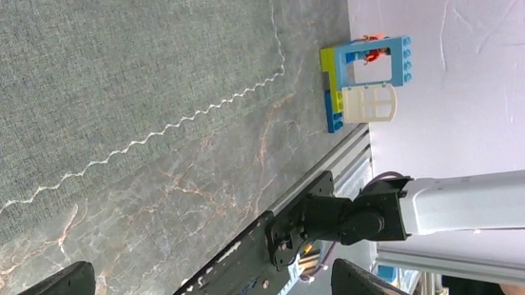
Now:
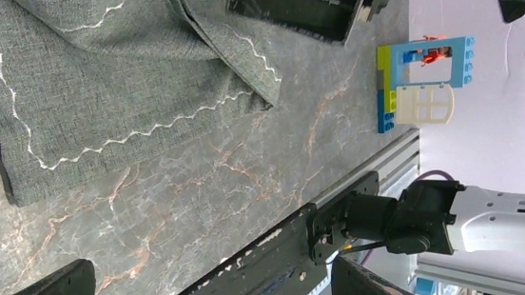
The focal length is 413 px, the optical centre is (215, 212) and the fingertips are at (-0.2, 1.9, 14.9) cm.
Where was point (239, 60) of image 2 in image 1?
[182, 84]
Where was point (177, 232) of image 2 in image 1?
[133, 263]
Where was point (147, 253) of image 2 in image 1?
[105, 289]
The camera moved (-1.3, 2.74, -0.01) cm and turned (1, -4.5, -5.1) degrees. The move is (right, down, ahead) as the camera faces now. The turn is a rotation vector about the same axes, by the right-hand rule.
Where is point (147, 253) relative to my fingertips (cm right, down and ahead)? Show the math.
In image 1: (105, 289)
Lens distortion: small
Without the rotation = (105, 289) rotated by (-1, 4.5, 5.1) degrees = (132, 286)
Shift in y = 286 - 253 = 33 px
Pixels from centre = 286 - 212 = 74 px
Depth = (focal length * move down - pixels from centre * move ahead) / shift = (413 * 2.74 - 74 * (-0.01)) / 33 = (1131.62 - (-0.74)) / 33 = 1132.36 / 33 = 34.3 cm
Right of the camera = (x - centre x) * depth / focal length = (147 - 215) * 34.3 / 413 = -5.6 cm
Down from the camera = (y - centre y) * depth / focal length = (253 - 212) * 34.3 / 413 = 3.4 cm
Offset = (right, down, depth) - fingertips = (-5.6, 3.4, 34.3) - (-0.2, 1.9, 14.9) = (-5.4, 1.5, 19.4) cm
Is that point where the fingertips would close? no
